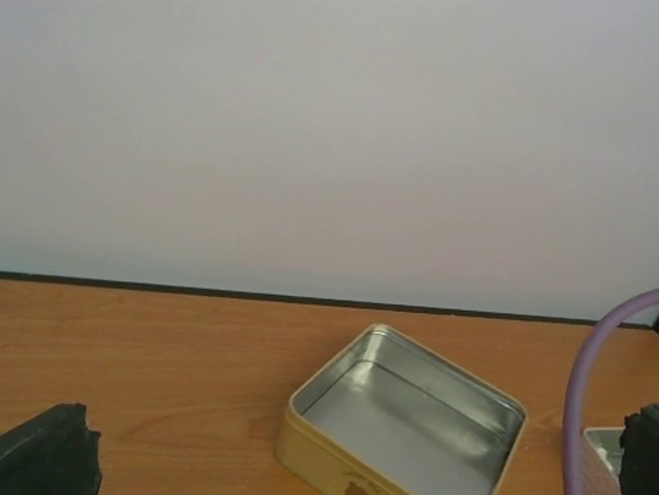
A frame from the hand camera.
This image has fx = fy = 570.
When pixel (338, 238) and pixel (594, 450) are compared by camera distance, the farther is pixel (338, 238).
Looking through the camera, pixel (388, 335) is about 24 in away.
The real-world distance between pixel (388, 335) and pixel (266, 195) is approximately 8 in.
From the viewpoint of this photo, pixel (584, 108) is 27 in away.
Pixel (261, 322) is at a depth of 26 in.
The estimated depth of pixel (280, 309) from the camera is 27 in.
